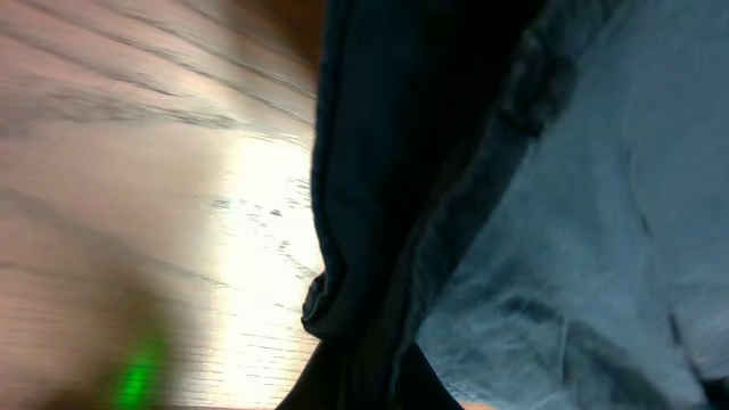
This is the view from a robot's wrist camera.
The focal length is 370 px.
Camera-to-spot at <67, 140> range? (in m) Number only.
0.106
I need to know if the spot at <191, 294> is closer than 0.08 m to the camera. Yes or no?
no
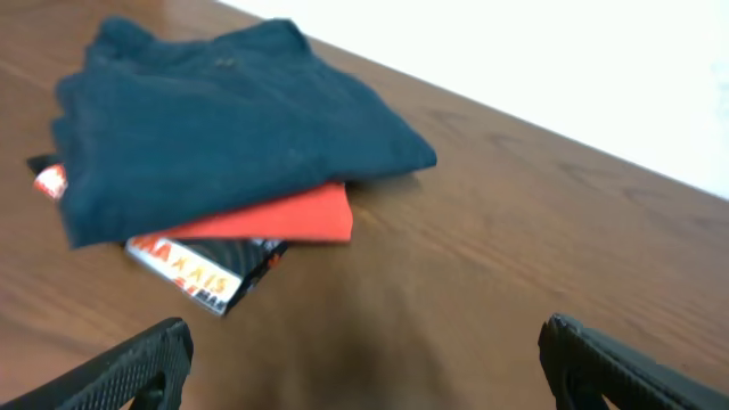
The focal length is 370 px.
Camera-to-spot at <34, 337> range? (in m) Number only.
0.214
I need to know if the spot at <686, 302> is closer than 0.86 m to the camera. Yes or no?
yes
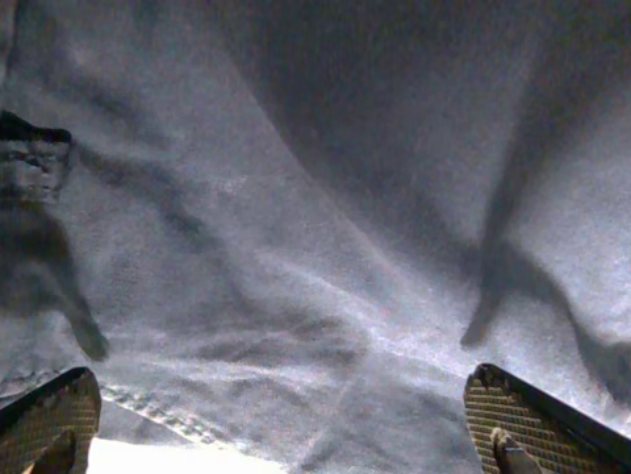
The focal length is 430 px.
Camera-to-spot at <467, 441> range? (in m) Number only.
0.156
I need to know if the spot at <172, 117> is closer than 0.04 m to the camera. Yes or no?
no
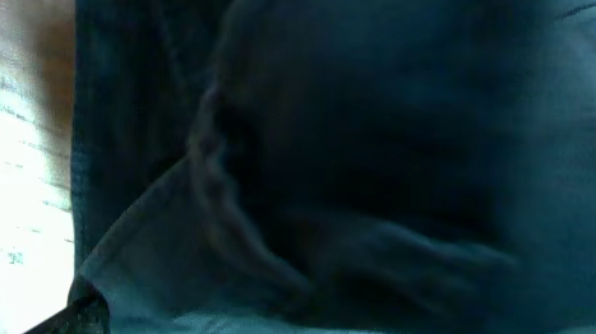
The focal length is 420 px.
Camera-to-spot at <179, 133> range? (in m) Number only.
0.125
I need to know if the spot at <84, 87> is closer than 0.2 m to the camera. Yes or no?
yes
